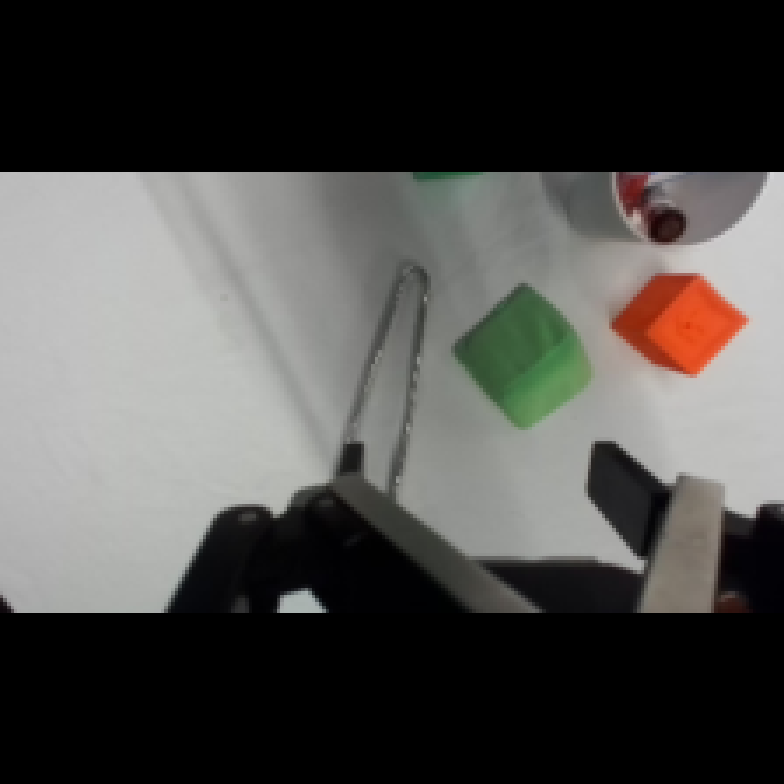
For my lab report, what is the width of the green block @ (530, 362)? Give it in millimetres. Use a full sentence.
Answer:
A gripper closing on the green block @ (530, 362) needs an opening of about 86 millimetres.
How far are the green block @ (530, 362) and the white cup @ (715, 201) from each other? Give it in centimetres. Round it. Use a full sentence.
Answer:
A straight line from the green block @ (530, 362) to the white cup @ (715, 201) would be 16 centimetres long.
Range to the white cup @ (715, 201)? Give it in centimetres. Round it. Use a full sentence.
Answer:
Looking through the camera, the white cup @ (715, 201) is about 28 centimetres away.
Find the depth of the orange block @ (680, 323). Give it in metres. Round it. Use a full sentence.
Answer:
The orange block @ (680, 323) lies at roughly 0.33 metres from the camera.
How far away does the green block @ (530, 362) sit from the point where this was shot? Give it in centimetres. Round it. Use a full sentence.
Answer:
The camera sees the green block @ (530, 362) at a depth of 34 centimetres.
